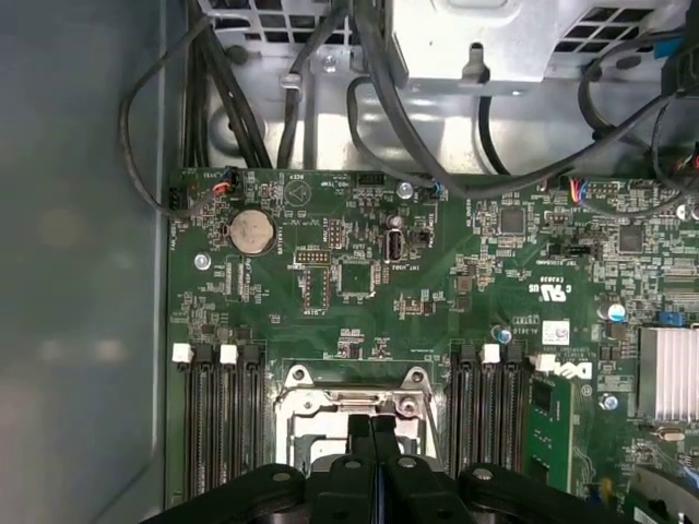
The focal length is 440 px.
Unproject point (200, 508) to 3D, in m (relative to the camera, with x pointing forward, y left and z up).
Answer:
(0.088, 0.030, -0.050)

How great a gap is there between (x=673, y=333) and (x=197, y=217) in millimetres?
227

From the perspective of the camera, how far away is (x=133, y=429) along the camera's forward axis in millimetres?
178

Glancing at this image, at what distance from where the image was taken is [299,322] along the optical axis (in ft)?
0.670

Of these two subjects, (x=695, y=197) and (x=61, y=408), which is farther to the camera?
(x=695, y=197)

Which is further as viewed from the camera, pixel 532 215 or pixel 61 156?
pixel 532 215

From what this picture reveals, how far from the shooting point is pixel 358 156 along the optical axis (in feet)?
0.715

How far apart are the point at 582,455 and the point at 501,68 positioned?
18.3 cm

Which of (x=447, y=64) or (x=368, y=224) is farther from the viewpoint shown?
(x=368, y=224)

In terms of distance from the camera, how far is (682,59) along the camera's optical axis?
0.506 ft

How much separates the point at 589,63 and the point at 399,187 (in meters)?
0.122

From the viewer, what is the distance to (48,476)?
126mm

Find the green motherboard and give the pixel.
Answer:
(360,274)

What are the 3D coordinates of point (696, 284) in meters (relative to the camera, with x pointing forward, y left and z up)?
(0.207, -0.169, -0.008)

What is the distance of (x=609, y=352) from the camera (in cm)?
20.6

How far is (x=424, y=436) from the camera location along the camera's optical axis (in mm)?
203

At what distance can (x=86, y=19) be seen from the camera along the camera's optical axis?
13.9 cm

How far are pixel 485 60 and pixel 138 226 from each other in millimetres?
144
